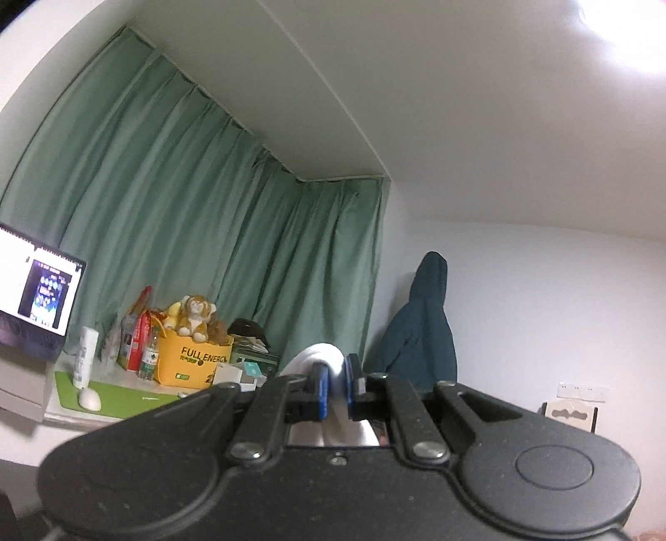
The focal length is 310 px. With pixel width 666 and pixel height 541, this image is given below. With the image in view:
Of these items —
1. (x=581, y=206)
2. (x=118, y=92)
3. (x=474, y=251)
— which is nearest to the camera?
(x=118, y=92)

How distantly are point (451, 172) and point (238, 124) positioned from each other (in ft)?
3.861

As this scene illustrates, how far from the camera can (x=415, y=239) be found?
82.18 inches

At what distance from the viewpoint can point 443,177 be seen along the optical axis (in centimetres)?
158.3

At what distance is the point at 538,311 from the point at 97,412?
208.9cm

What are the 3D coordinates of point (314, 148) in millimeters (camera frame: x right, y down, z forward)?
(-119, -775, 1583)

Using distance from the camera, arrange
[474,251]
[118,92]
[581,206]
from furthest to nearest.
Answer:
[474,251], [581,206], [118,92]

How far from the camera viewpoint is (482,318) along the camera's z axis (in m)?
1.745

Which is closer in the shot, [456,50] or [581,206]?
[456,50]

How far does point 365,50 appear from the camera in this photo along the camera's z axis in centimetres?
92.6

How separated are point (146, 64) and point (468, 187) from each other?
5.723ft

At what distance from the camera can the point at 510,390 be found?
60.49 inches

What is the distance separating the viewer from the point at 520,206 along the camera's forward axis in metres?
1.591

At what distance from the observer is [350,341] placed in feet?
5.214

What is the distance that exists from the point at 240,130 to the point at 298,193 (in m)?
0.620

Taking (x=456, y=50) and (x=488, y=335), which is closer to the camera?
(x=456, y=50)

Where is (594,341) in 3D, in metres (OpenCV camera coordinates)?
(1.540, 0.309, 1.356)

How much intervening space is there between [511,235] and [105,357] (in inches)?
91.75

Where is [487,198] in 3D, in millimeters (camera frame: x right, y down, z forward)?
(896, -540, 1629)

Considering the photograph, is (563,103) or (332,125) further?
(332,125)

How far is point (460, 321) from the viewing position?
1.802m

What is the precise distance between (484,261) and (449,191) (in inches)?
20.33

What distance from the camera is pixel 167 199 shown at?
124.0cm
